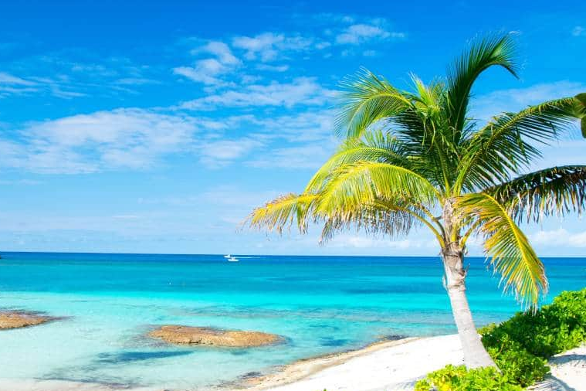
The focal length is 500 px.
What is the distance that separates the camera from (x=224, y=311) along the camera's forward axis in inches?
1052

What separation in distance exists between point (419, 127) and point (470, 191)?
1270 millimetres

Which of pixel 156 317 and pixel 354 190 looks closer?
pixel 354 190

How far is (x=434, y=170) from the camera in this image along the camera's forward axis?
8053 millimetres

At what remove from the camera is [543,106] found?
22.9 ft

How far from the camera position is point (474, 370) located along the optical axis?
691 centimetres

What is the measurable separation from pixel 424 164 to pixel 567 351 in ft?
17.1

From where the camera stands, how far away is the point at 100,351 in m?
15.6

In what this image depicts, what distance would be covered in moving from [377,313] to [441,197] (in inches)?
782

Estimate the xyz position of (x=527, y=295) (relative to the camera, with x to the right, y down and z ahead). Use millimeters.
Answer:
(2672, 1143, 5916)

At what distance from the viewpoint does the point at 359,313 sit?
26.5 m

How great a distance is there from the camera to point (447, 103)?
778cm

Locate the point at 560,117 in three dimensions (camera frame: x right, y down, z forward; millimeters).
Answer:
(3636, -1057, 7133)

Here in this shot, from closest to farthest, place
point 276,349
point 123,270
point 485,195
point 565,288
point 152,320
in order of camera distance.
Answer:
point 485,195
point 276,349
point 152,320
point 565,288
point 123,270

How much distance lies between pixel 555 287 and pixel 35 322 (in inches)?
1699

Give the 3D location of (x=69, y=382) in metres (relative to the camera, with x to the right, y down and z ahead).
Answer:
(-5.42, 4.55, 11.92)

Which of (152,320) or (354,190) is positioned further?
(152,320)

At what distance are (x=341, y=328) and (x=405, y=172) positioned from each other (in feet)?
49.5

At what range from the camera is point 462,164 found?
25.4 ft

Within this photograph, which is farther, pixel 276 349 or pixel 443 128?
pixel 276 349

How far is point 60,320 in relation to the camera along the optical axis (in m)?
22.1

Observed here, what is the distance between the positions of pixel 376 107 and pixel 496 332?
4780mm

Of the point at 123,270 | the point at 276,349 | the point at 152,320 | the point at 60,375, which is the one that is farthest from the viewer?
the point at 123,270
